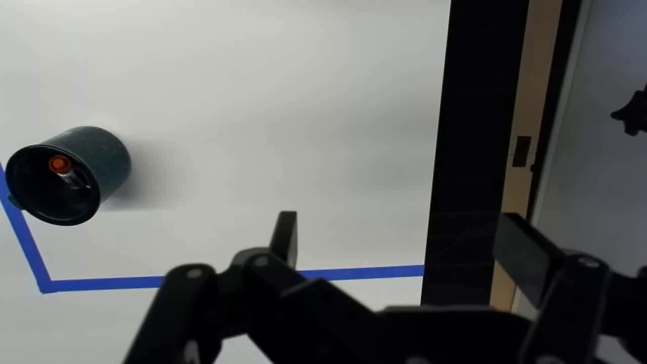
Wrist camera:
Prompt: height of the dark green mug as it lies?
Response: It stands 10.5 cm high.

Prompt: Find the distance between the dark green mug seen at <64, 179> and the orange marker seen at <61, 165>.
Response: Close to 5.2 cm.

